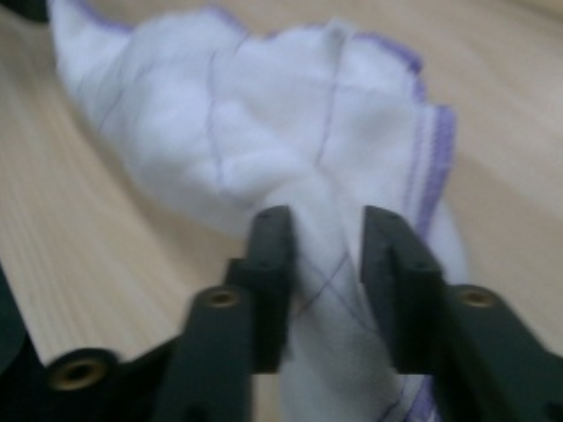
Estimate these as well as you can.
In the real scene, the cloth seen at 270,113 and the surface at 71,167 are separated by four inches, point to point.
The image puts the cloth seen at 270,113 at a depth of seven inches.
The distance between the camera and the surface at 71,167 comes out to eight inches.
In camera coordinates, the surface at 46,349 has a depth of six inches.
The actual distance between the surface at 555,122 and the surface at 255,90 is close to six inches.
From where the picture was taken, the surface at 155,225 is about seven inches away.
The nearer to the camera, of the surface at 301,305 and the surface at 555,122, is the surface at 301,305.
